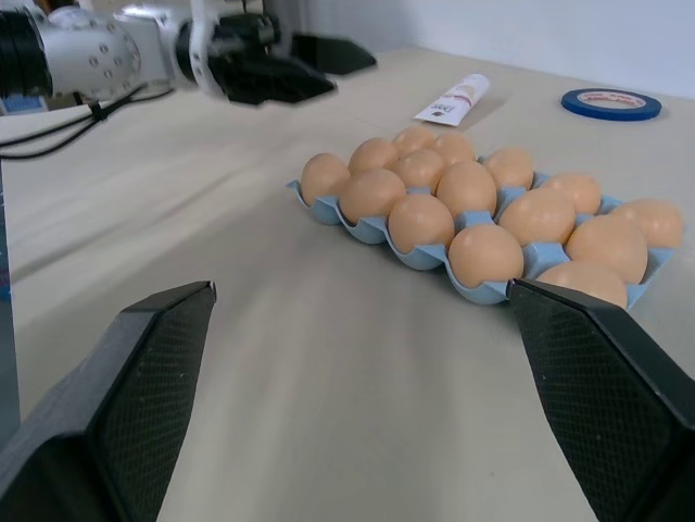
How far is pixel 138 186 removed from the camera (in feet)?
1.444

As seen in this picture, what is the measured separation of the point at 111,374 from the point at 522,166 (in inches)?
13.72

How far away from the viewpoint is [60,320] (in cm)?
28.3

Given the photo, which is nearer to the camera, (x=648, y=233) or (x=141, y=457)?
(x=141, y=457)

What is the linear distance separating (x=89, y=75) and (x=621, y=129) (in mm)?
560

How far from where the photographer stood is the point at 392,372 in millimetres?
231

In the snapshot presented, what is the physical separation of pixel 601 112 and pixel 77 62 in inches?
22.75

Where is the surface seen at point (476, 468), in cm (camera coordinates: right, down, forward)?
(5.7, 8.9, 18.3)

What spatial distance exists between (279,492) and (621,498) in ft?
0.493

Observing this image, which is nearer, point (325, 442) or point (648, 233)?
point (325, 442)

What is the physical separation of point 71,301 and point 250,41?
0.227m

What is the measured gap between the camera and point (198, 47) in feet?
1.006

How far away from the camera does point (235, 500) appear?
180 mm

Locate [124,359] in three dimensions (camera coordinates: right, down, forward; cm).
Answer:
(-3.3, 1.5, 6.4)

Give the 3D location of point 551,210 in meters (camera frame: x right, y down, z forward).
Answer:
(0.139, -0.033, 0.286)

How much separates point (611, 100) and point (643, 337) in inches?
26.45

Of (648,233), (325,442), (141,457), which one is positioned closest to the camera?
(141,457)

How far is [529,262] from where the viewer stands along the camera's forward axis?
0.877 feet

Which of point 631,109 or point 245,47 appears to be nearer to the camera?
point 245,47

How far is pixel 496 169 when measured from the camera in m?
0.346

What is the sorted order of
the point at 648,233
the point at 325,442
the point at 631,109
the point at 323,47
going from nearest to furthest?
the point at 325,442 → the point at 648,233 → the point at 323,47 → the point at 631,109

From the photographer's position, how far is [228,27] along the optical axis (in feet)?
1.024

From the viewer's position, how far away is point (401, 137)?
1.320 feet
